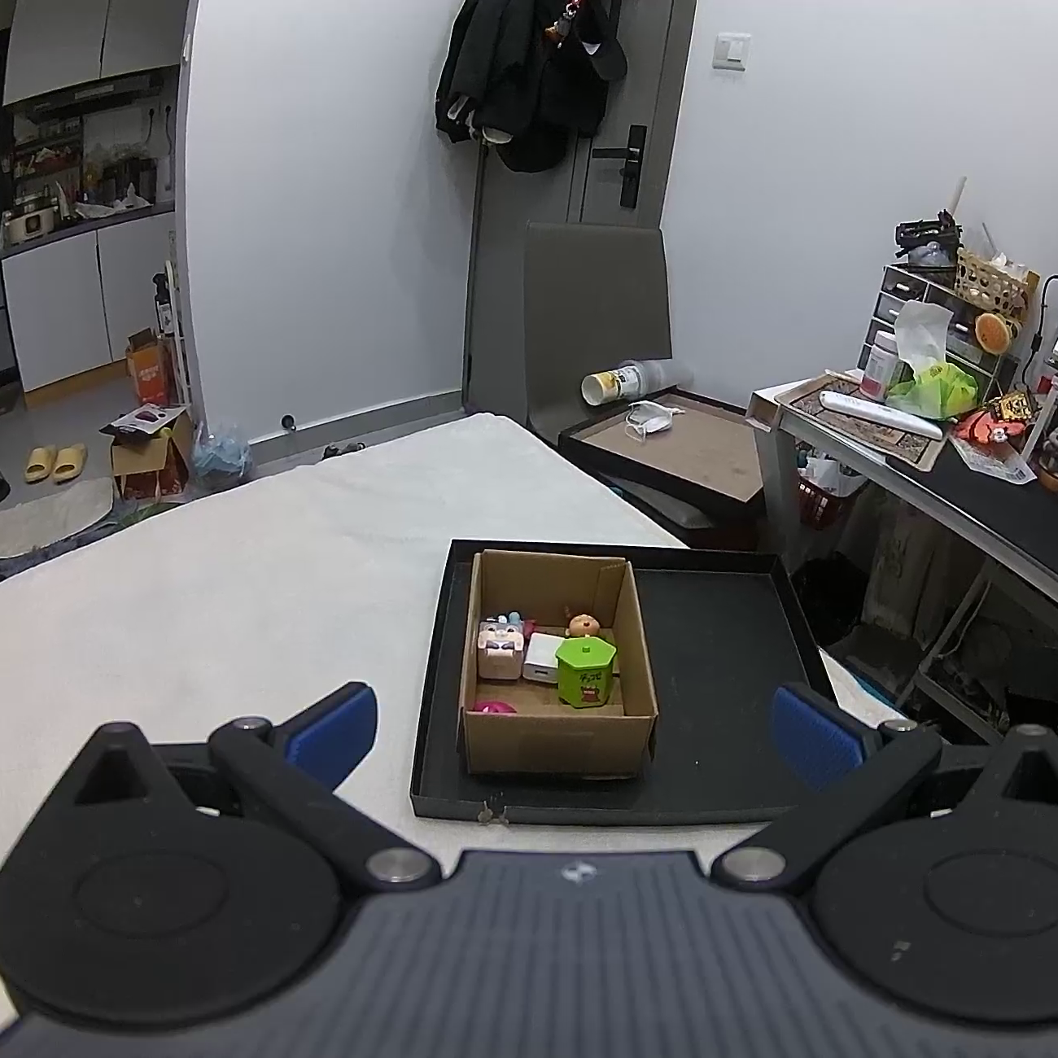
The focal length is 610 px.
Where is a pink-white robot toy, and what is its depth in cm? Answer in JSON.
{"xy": [498, 649], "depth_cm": 57.1}
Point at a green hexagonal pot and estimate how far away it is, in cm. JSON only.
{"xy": [583, 672], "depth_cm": 55.3}
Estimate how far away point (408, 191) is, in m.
1.60
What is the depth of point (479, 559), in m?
0.60
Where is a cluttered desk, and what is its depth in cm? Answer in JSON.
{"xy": [989, 481], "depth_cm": 62.2}
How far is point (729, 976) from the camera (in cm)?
4.3
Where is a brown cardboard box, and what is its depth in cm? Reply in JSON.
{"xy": [559, 737], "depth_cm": 47.0}
